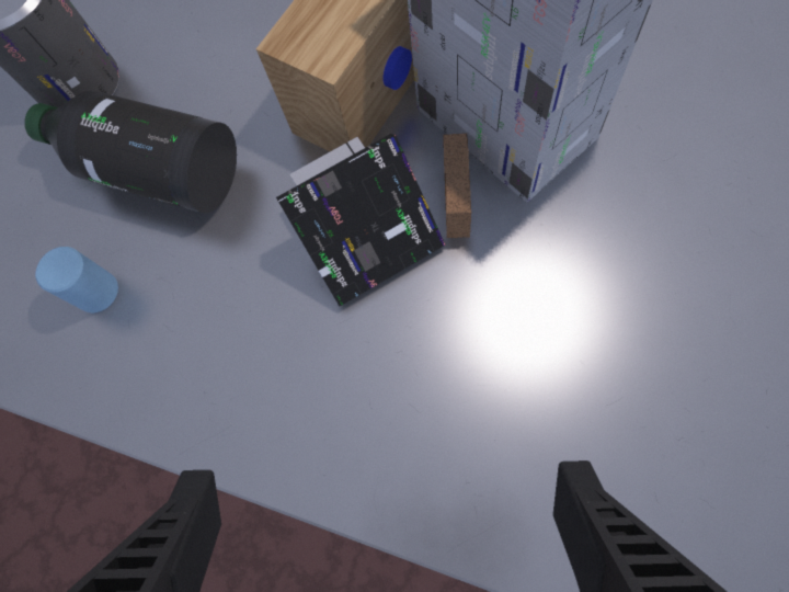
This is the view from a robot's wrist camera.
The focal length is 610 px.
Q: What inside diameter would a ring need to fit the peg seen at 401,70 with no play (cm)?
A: 3.1 cm
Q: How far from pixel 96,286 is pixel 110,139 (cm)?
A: 10.6 cm
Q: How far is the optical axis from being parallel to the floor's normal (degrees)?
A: 20 degrees
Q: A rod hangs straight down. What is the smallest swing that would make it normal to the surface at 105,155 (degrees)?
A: 42 degrees
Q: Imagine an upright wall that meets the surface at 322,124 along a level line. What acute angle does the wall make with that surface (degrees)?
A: 0 degrees
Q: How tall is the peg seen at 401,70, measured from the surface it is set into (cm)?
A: 0.7 cm
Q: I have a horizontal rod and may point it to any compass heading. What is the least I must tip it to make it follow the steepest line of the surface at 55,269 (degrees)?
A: 0 degrees
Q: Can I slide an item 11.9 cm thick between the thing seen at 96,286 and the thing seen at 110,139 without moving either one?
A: no
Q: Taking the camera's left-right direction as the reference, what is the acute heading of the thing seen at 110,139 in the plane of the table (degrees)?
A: 19 degrees
